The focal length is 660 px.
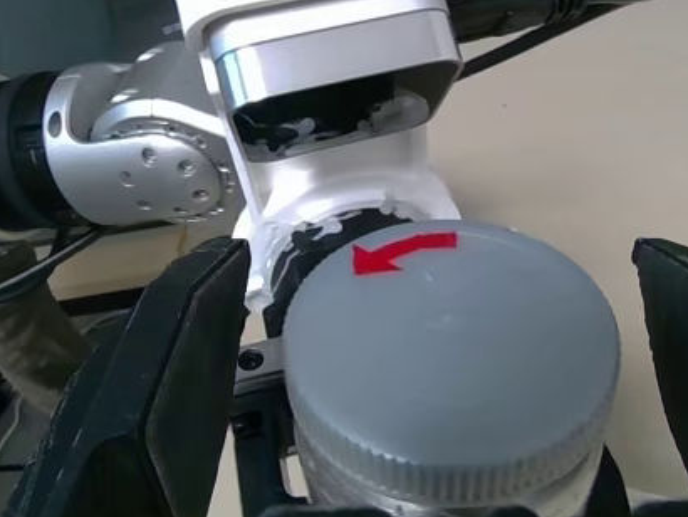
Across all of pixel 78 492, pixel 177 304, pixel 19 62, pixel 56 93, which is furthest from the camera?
pixel 19 62

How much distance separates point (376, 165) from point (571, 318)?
8.3cm

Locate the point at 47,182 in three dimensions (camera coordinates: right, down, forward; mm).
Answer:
(-95, -25, 216)

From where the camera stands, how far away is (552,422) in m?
0.084

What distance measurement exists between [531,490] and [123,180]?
0.165 meters

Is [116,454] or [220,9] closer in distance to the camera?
[116,454]

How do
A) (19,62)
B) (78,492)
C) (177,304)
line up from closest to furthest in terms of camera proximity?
(78,492) → (177,304) → (19,62)

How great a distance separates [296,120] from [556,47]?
50.6 cm

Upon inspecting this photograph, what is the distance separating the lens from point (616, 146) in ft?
1.451

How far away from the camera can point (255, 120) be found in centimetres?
13.3

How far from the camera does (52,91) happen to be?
21.3cm

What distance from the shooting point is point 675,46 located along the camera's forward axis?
0.540 metres

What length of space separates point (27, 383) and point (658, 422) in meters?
0.956

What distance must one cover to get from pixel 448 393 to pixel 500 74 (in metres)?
0.507

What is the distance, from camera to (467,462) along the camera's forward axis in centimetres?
8.1

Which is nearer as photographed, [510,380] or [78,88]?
[510,380]

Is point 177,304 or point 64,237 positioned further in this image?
point 64,237

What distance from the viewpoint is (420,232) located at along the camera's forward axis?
0.119m

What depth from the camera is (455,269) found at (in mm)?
111

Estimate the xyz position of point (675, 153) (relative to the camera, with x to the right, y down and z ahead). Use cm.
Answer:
(22.2, -7.0, 42.6)

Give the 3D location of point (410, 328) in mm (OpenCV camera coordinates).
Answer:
(10, 11, 102)

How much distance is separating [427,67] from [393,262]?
4.0 centimetres

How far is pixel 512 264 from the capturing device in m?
0.109
